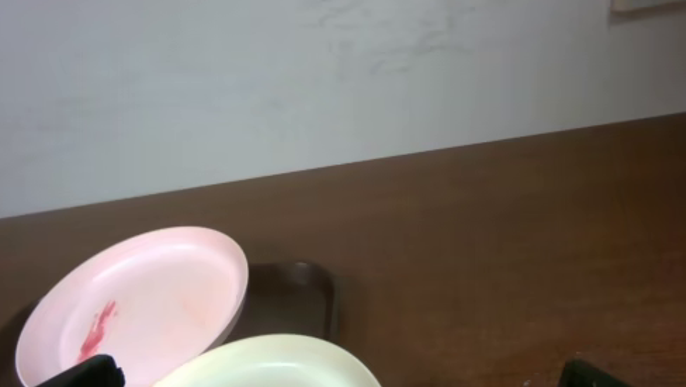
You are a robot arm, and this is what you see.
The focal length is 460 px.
nearer item, point (255, 59) vs point (588, 377) - point (588, 377)
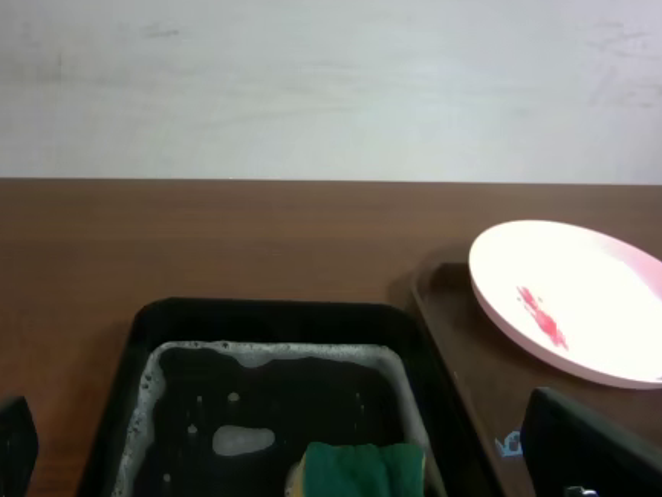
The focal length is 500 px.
nearer item, point (451, 5) vs point (624, 269) - point (624, 269)
